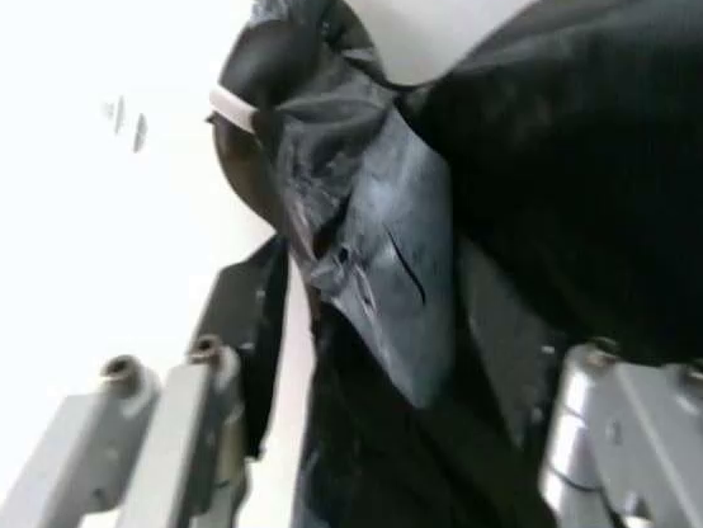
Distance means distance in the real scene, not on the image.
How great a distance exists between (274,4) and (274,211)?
51 millimetres

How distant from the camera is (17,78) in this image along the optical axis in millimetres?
216

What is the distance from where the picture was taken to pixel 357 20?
0.443 ft

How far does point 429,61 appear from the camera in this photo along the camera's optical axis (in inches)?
6.29

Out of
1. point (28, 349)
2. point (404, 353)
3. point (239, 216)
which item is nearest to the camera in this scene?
point (404, 353)

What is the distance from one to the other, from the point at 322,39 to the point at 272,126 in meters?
0.03

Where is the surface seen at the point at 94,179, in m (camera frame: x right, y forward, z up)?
(-0.146, 0.223, 0.036)

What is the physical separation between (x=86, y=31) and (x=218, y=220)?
96mm

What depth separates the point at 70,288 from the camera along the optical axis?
254mm

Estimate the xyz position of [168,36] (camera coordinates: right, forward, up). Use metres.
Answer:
(-0.087, 0.188, 0.081)

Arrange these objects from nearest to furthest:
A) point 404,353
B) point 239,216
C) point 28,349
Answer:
point 404,353
point 239,216
point 28,349

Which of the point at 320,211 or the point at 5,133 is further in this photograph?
the point at 5,133

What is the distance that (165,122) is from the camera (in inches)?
7.93

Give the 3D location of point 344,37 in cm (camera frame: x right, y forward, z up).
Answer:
(-0.3, 13.5, 5.6)

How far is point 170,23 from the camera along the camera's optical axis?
0.19 metres

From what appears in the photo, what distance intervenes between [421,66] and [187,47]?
0.11 m

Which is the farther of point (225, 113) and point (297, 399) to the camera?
point (297, 399)

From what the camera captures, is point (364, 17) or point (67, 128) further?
point (67, 128)

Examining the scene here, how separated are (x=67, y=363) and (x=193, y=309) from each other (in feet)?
0.39

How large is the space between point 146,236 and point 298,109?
14.1 cm

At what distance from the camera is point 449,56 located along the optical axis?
0.522 ft

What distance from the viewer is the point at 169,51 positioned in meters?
0.19

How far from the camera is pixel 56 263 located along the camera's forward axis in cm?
25.0
